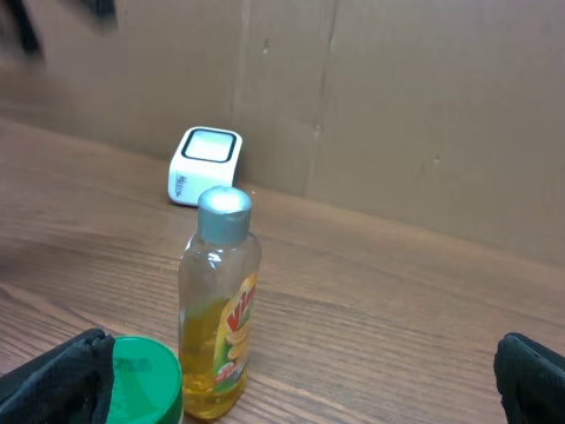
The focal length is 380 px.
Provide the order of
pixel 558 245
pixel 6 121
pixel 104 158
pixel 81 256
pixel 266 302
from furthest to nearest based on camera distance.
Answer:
pixel 6 121
pixel 104 158
pixel 558 245
pixel 81 256
pixel 266 302

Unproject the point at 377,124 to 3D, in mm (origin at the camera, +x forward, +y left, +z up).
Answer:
(576, -147, 135)

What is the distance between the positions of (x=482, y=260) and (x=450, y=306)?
0.490 ft

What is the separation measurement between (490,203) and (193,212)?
0.444 metres

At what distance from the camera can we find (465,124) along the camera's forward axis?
53.1 centimetres

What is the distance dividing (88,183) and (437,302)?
52.1 centimetres

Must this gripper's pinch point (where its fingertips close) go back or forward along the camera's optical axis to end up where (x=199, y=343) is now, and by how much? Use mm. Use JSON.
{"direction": "forward", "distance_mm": 149}

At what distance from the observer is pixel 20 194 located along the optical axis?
0.537 m

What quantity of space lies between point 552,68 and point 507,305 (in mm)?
315

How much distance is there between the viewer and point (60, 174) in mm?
611

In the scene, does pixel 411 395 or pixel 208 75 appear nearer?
pixel 411 395

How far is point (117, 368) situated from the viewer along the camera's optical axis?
0.209 metres

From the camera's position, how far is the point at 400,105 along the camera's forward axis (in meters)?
0.553

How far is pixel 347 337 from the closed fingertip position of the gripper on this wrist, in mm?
289

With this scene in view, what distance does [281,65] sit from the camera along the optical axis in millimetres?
592

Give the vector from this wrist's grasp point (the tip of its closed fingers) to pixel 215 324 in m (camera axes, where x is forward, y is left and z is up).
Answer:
(0.140, 0.047, -0.034)

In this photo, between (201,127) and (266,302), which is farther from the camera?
(201,127)

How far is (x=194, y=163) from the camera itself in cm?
55.2

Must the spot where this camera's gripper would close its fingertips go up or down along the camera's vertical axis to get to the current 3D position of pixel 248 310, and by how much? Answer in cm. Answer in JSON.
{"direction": "down", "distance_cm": 2.9}

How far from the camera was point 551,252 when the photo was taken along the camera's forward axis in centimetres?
55.5

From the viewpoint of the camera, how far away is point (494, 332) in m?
0.394

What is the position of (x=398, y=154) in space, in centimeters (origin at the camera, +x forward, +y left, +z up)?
(58.1, -18.1, 8.9)

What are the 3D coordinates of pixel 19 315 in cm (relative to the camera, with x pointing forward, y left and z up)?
(34.5, 22.5, -8.8)

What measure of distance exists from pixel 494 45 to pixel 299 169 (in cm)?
33.6

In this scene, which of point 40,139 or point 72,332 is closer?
point 72,332

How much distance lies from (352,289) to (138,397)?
11.27 inches

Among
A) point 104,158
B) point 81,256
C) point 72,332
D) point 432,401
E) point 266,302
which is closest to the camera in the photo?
point 432,401
